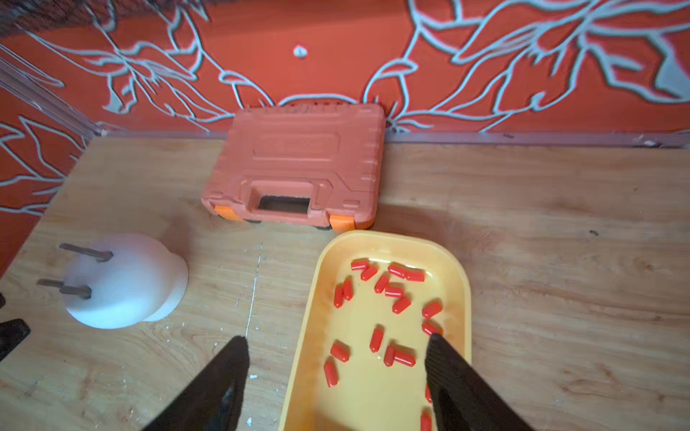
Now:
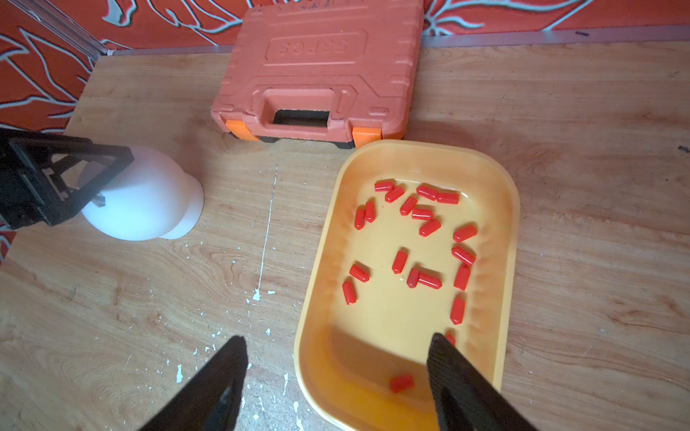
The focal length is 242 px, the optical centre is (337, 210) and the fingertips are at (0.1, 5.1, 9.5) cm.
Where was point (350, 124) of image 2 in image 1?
[327, 213]
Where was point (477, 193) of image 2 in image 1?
[438, 272]
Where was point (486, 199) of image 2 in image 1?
[446, 278]
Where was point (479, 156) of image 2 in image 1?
[434, 245]
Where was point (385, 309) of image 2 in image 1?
[365, 390]
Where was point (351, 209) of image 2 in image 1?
[331, 288]
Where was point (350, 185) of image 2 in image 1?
[329, 265]
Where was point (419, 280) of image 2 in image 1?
[394, 358]
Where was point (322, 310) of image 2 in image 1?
[305, 395]
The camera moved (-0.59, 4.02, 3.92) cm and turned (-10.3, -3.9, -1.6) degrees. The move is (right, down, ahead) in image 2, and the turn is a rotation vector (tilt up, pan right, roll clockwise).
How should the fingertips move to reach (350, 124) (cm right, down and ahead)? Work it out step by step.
In image 1: (327, 213)
Lens distortion: small, but non-square pixels can throw off triangulation
Depth by eye ≈ 28.6 cm
Right of the camera ≈ 1.5 cm
Down from the camera ≈ -9.5 cm
Offset = (right, down, depth) - fingertips = (1.5, -9.5, 28.6) - (0.1, 5.1, 9.5) = (1.4, -14.6, 19.1) cm
Between the fingers? no
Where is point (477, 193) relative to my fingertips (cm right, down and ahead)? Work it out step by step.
In image 1: (438, 272)
Lens distortion: small, but non-square pixels can throw off triangulation
Depth by eye ≈ 26.7 cm
Right of the camera ≈ 15.4 cm
Down from the camera ≈ -1.7 cm
Offset = (right, down, depth) - fingertips = (15.4, -1.7, 26.7) - (0.1, 5.1, 9.5) = (15.3, -6.8, 17.2) cm
Between the fingers? no
